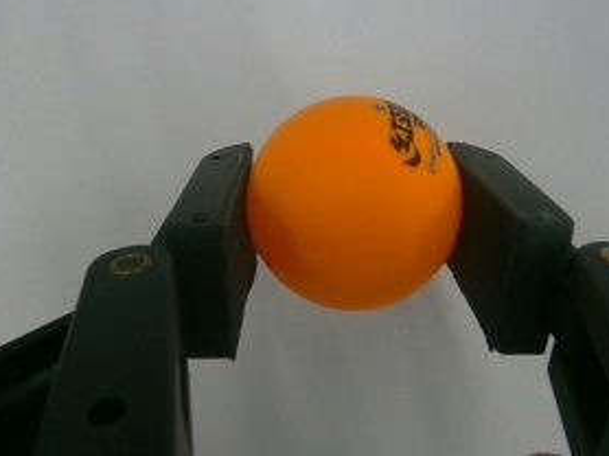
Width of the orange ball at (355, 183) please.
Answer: 4.1 centimetres
